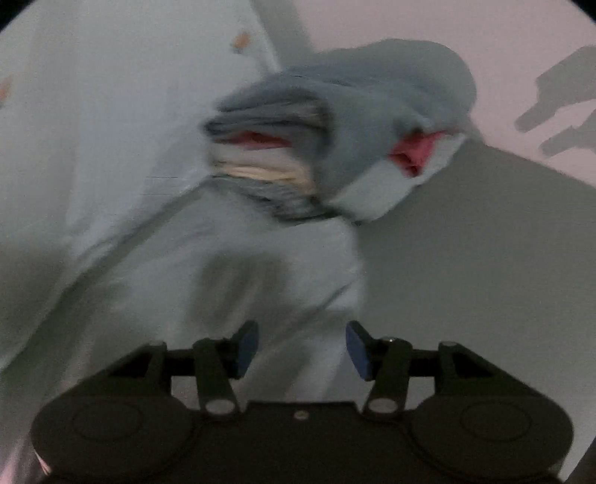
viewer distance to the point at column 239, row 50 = 411 millimeters
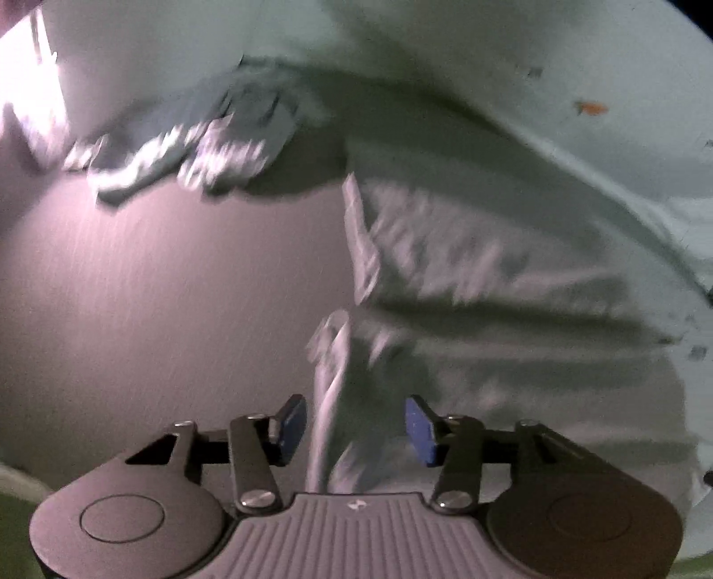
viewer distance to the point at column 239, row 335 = 235 millimeters
